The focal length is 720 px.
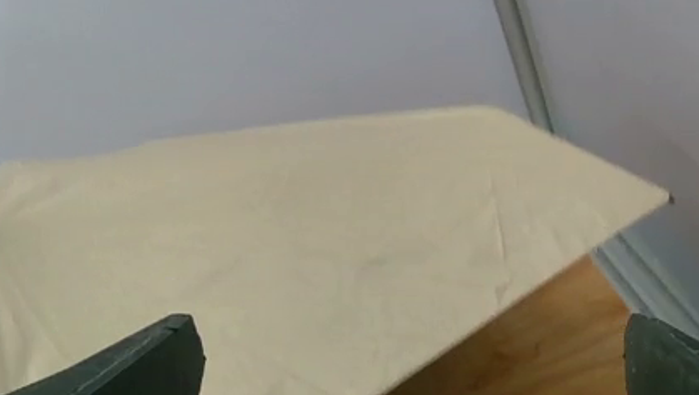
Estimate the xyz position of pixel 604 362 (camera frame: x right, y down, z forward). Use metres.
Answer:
(0.251, 0.162, 0.674)

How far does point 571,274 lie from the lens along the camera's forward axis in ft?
2.537

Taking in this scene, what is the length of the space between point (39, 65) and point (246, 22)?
0.215 meters

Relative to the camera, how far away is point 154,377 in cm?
12.6

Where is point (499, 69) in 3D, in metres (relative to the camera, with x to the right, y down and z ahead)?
(0.188, -0.159, 0.890)

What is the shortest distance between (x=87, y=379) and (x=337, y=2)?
0.733 m

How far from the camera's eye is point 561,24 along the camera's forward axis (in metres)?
0.717

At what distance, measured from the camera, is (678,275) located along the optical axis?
70.0 centimetres

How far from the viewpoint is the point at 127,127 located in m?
0.824

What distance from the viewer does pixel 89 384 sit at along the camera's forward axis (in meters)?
0.106

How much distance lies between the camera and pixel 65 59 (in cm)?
77.2

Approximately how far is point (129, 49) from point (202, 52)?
0.243ft

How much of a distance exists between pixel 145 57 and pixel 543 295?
0.497 m

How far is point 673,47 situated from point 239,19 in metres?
0.455

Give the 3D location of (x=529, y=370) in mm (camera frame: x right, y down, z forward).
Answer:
(184, 176, 704)

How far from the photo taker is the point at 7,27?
74.4 cm

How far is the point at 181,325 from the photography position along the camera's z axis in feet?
0.471
